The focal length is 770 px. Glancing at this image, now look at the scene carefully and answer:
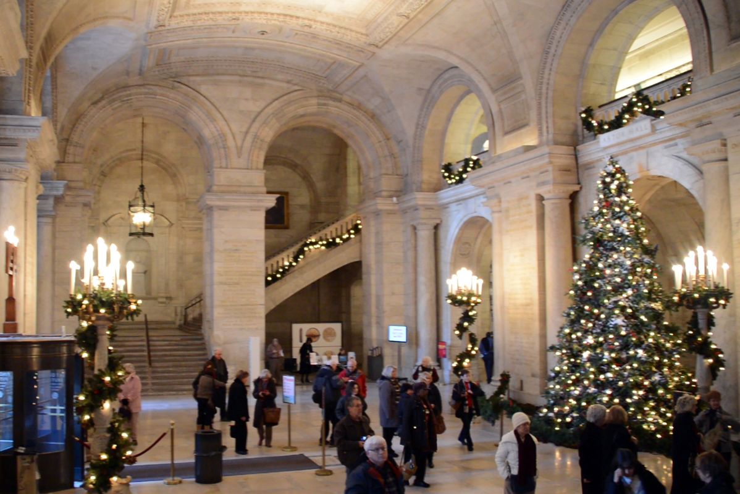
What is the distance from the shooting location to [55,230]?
18469 millimetres

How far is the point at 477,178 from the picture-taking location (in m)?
16.2

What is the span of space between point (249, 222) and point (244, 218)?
170 mm

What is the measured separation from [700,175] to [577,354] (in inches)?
128

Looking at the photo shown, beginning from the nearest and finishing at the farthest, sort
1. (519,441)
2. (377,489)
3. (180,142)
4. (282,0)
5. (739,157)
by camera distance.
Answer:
1. (377,489)
2. (519,441)
3. (739,157)
4. (282,0)
5. (180,142)

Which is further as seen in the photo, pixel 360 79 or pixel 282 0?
pixel 360 79

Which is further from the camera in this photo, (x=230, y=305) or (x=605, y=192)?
(x=230, y=305)

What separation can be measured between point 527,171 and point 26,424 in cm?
1014

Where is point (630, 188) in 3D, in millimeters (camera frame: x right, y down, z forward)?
(3755, -851, 11164)

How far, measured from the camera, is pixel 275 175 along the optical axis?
25906mm

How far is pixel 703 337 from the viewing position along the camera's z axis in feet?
31.9

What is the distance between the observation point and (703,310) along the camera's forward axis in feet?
32.1

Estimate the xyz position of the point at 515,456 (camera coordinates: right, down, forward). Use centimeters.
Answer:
(117, 168, 621)

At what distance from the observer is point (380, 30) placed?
53.0 ft

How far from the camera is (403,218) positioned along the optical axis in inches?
818

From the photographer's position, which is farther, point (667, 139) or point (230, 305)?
point (230, 305)

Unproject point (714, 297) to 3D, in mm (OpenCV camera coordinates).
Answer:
(4254, 629, 9562)

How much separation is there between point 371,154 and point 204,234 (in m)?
4.96

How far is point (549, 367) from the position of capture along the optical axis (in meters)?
14.3

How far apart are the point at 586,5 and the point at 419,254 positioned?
8.35 meters

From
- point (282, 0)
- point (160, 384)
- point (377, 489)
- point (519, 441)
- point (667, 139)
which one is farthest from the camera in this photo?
point (160, 384)

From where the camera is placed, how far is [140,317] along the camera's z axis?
25891mm

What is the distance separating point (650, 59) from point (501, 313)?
24.2 ft
